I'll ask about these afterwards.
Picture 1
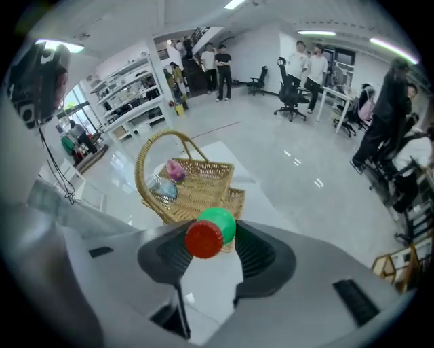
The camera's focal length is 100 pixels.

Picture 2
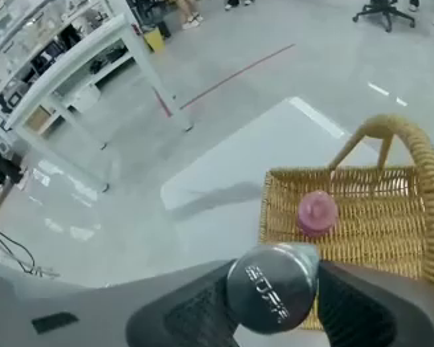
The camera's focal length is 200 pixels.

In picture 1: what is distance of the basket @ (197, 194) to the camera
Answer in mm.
Around 235 millimeters.
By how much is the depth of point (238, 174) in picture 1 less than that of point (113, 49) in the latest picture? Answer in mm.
2127 millimeters.
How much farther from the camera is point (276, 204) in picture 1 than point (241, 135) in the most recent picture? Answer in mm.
213 millimeters.
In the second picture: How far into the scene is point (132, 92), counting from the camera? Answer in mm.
Around 2116 millimeters.
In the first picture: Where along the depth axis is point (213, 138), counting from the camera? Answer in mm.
Around 1539 millimeters.
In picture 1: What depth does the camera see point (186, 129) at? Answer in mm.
Around 1908 millimeters.
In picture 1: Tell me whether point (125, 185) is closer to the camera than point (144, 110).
No.
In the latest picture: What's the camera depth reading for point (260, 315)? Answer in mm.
Around 78 millimeters.
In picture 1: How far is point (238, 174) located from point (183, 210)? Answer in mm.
Around 339 millimeters.
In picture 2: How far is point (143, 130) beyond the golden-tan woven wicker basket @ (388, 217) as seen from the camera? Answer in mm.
Around 1456 millimeters.
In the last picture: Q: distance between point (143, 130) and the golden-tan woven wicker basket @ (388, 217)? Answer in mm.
Around 1690 millimeters.
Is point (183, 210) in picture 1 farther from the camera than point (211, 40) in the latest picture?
No.
